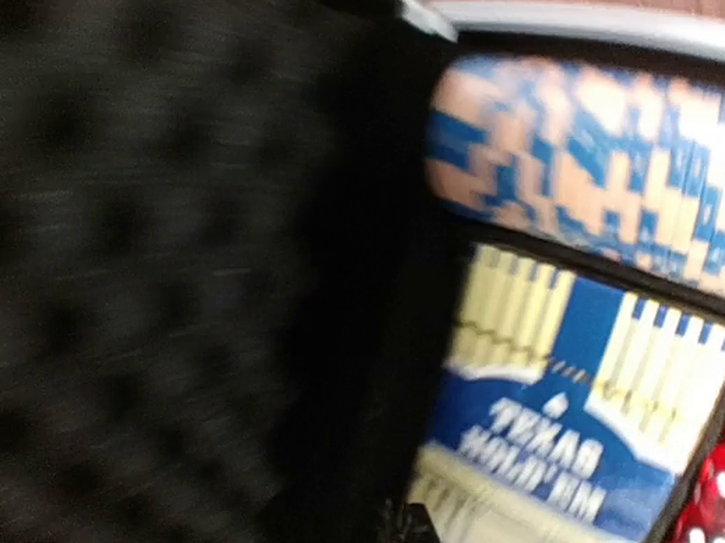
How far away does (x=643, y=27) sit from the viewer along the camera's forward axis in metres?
0.075

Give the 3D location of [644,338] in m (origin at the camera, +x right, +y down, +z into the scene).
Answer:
(0.058, 0.014, 0.084)

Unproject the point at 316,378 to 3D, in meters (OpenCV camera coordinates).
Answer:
(-0.013, 0.029, 0.125)

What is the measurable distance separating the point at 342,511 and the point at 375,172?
0.095 meters

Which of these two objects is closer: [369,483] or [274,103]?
[274,103]

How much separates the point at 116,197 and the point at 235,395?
0.197 ft

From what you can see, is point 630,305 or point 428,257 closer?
point 630,305

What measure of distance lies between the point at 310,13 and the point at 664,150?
0.077 m

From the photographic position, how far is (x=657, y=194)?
0.221ft

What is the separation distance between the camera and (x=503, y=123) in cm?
8.5

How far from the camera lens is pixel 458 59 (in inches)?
3.88

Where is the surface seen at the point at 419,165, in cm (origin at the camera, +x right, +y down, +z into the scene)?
(1.3, -2.4, 10.4)

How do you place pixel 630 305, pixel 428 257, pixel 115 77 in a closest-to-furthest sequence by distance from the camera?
pixel 115 77
pixel 630 305
pixel 428 257

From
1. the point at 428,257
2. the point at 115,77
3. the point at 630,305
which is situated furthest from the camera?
the point at 428,257

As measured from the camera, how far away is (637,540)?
8.4cm

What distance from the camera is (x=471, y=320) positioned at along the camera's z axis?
0.113m

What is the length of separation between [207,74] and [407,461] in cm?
11.0

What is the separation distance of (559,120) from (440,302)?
5.4 cm

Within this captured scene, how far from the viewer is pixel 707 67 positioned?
2.72 inches

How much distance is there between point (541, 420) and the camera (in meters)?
0.100

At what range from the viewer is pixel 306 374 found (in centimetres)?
12.6

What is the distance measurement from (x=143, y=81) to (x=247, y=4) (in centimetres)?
2.7
